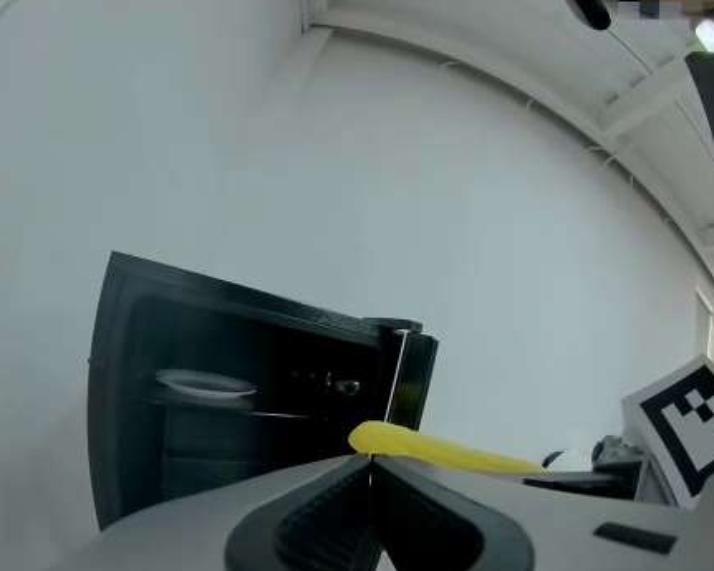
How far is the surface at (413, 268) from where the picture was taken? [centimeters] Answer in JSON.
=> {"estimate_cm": 102.8}
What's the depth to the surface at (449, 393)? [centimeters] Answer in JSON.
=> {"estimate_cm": 94.4}
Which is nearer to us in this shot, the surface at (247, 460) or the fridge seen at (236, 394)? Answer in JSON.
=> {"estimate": "fridge seen at (236, 394)"}
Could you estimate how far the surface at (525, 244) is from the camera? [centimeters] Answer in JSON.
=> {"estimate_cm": 112.7}
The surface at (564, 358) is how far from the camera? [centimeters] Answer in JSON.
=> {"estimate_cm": 104.0}
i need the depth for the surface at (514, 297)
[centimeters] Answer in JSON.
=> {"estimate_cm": 106.4}
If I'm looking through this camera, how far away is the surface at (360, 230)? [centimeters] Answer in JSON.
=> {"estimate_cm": 103.0}
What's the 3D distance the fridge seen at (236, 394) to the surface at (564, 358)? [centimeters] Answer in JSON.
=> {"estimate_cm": 147.2}
